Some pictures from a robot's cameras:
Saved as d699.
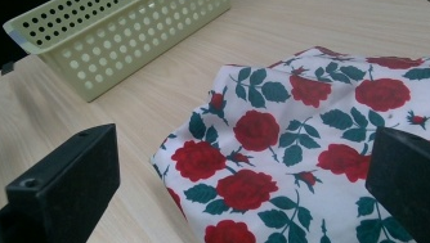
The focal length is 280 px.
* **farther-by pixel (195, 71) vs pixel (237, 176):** 15.3 centimetres
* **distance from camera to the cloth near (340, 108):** 20.9 centimetres
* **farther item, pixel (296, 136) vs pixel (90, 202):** Pixel (296, 136)
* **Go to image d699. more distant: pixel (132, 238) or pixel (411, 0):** Pixel (411, 0)
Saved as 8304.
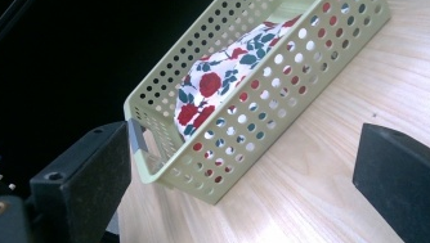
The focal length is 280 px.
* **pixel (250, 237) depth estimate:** 24.9 centimetres
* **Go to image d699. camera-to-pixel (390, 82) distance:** 21.5 centimetres
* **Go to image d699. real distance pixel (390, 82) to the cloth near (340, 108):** 4.8 centimetres
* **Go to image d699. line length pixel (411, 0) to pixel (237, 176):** 32.6 centimetres
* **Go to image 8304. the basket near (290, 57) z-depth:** 24.7 centimetres
